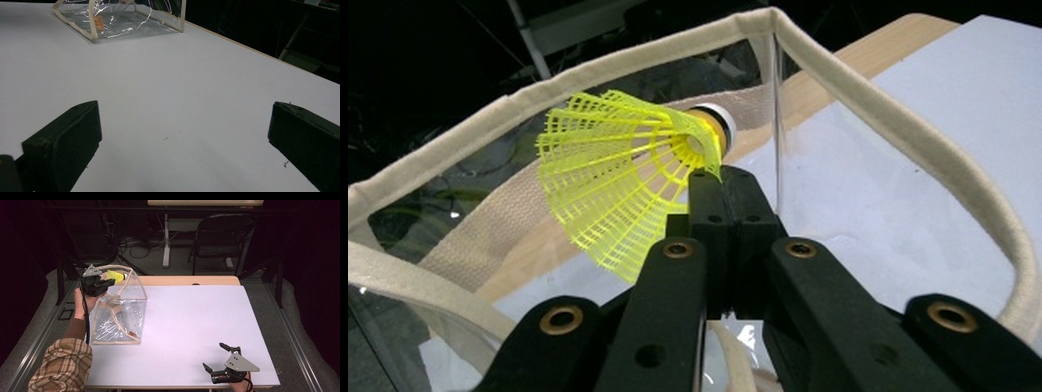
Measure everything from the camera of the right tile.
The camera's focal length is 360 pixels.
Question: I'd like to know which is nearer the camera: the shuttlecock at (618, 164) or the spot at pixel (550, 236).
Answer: The shuttlecock at (618, 164) is closer.

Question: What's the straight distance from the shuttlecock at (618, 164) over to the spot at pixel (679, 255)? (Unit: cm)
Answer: Around 10.7 cm, point to point.

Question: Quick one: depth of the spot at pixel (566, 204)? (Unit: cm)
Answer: The spot at pixel (566, 204) sits about 16.4 cm away.

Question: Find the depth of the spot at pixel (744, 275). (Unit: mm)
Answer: The spot at pixel (744, 275) sits about 85 mm away.

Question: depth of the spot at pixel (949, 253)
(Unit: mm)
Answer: About 281 mm.

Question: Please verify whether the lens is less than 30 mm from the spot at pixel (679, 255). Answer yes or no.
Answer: No

